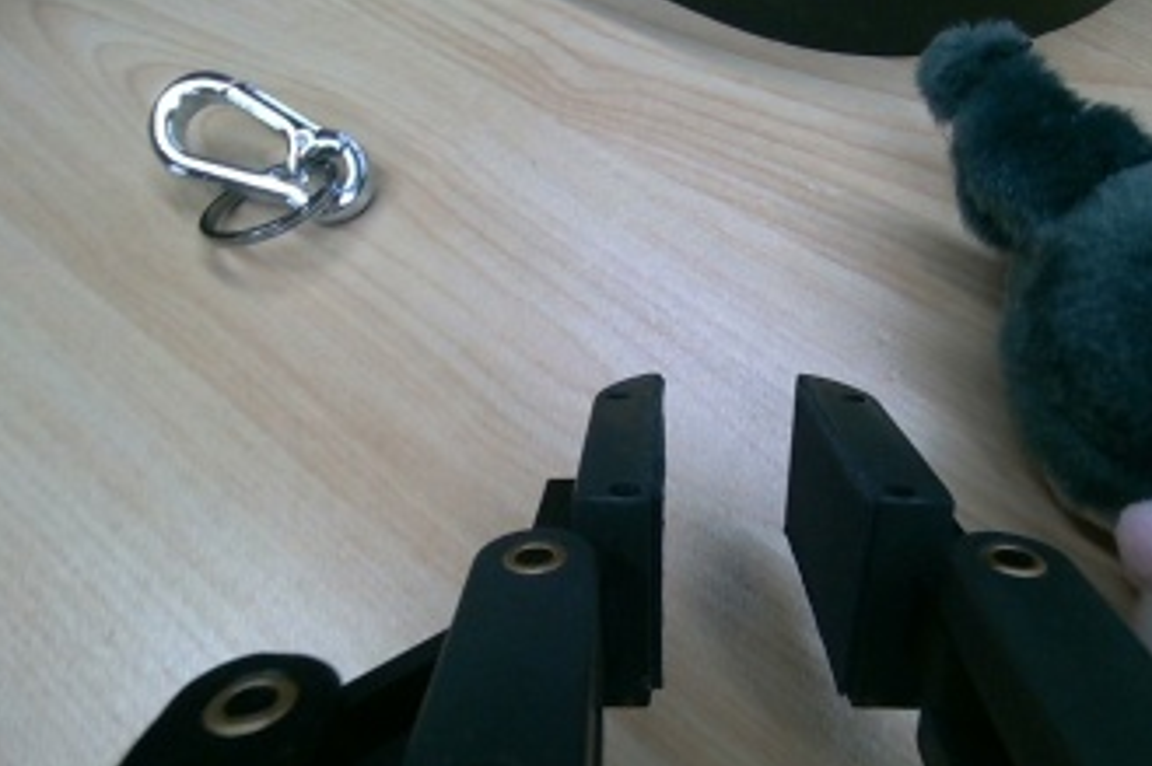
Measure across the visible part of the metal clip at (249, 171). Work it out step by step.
Real span ≈ 4.5 cm
Edges: (152, 120), (341, 219)
Span in pixels = √((341 − 152)² + (219 − 120)²) = 213 px
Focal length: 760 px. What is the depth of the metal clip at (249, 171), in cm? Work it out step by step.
Distance = focal length × real span / span in pixels = 760 × 4.5 / 213 = 16.1 cm
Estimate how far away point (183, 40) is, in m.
0.191
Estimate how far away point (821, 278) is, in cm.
14.8
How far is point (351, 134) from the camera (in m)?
0.172
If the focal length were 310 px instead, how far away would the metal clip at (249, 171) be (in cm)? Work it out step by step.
Distance = focal length × real span / span in pixels = 310 × 4.5 / 213 = 6.5 cm
